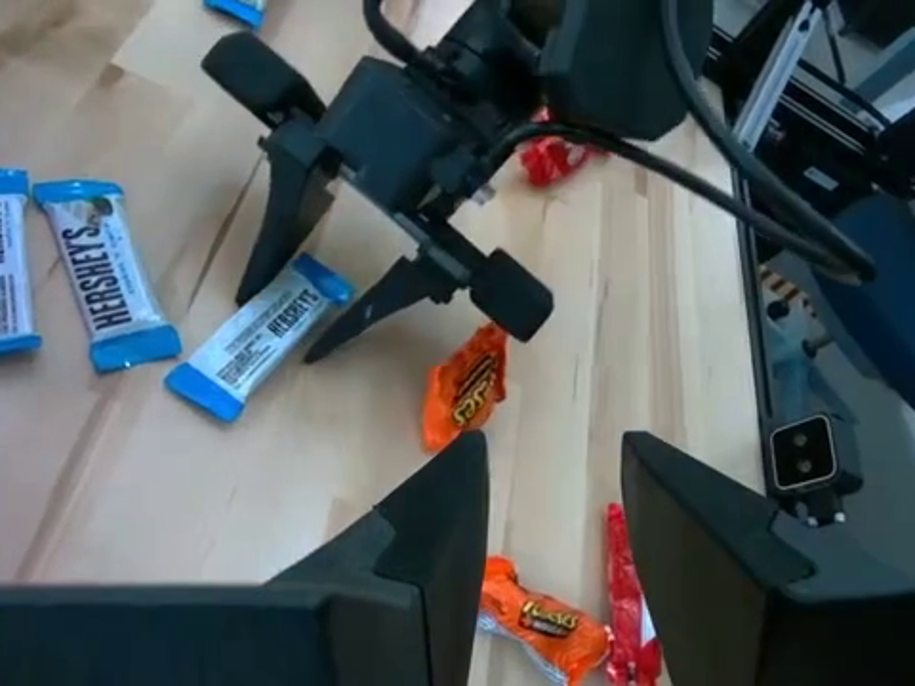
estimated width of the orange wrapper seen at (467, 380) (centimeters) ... 3.6
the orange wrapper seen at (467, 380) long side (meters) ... 0.056
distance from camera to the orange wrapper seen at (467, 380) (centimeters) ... 31.0
